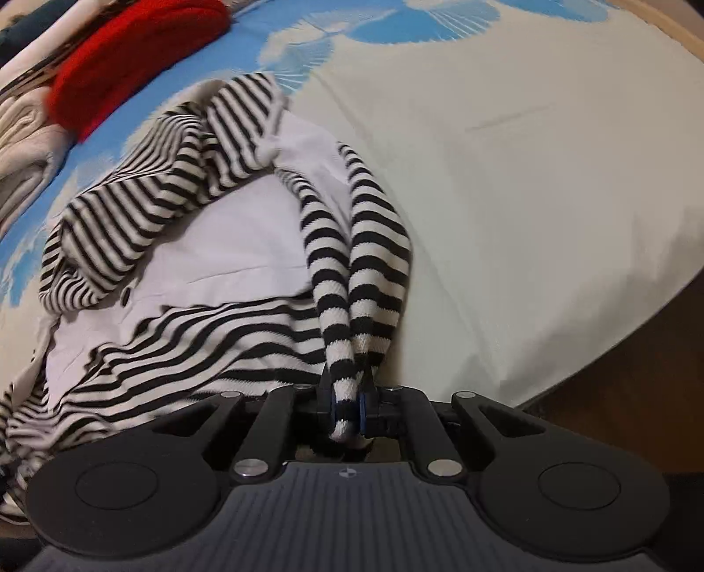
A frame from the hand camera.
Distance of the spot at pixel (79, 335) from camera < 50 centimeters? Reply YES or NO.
YES.
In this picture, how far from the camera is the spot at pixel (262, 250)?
In this image, the depth of the spot at pixel (262, 250) is roughly 22.8 centimeters.
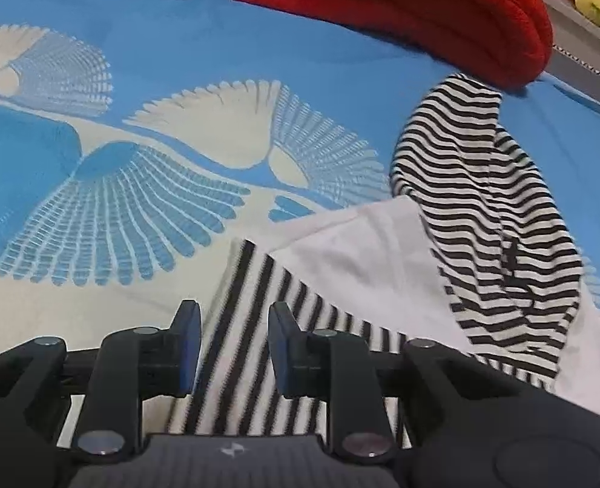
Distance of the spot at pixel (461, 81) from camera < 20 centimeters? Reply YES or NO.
NO.
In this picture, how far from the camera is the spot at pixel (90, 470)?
In this image, the depth of the spot at pixel (90, 470) is roughly 5.2 centimeters.
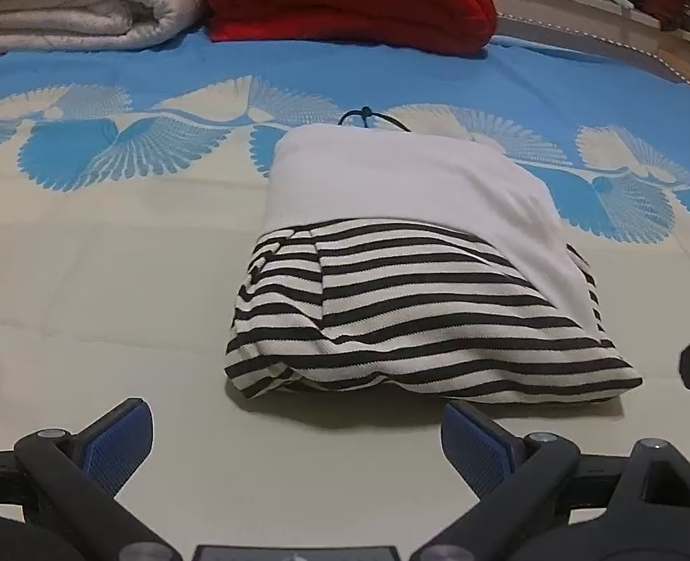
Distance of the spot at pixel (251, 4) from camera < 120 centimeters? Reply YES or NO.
YES.
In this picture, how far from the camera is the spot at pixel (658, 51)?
In this image, the depth of the spot at pixel (658, 51) is roughly 134.6 centimeters.
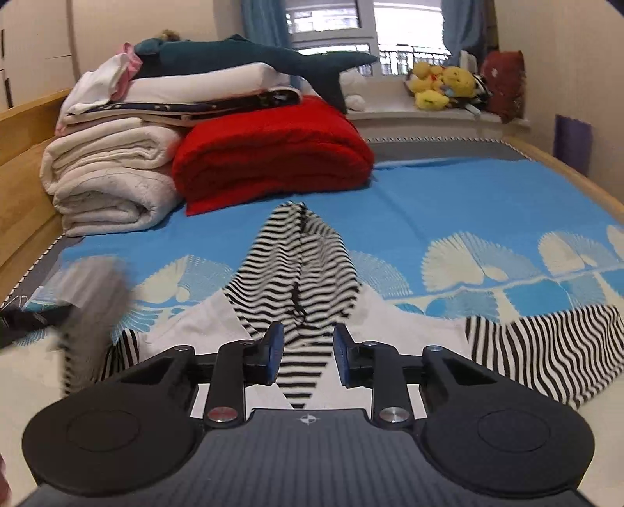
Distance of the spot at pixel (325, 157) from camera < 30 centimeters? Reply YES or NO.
NO.
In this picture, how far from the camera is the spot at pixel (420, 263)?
In this image, the depth of the spot at pixel (420, 263) is roughly 50.9 centimeters.
